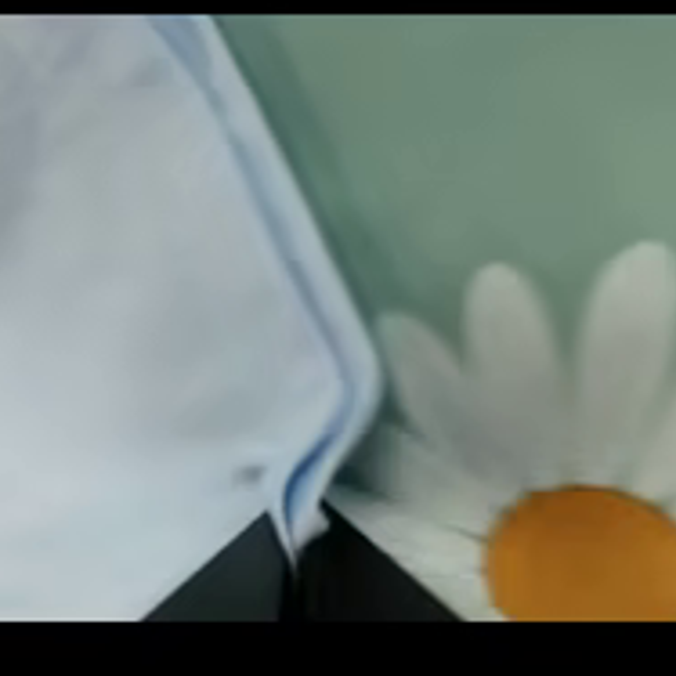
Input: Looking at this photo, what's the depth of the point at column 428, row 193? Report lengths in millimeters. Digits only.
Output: 132
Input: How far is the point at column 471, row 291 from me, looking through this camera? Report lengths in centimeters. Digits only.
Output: 13.6
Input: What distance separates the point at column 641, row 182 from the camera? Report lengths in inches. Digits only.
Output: 4.7
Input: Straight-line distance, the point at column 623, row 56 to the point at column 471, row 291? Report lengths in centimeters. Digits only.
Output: 4.0
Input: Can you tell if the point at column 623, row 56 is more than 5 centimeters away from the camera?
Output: Yes
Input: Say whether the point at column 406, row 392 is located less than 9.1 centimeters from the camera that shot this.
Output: No
